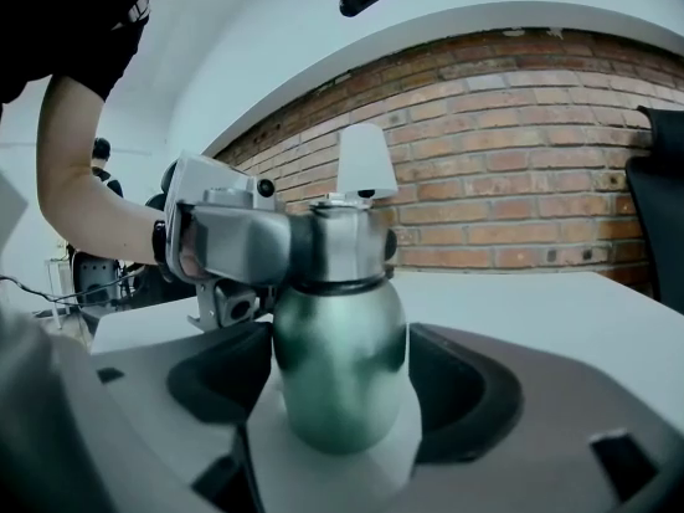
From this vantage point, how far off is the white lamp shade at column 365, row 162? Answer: Somewhere near 41.5 centimetres.
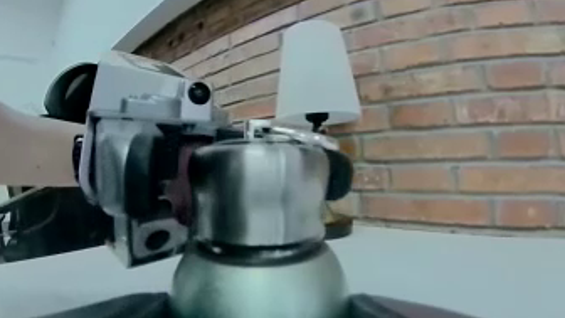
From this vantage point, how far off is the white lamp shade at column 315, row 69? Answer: Somewhere near 40.2 centimetres.
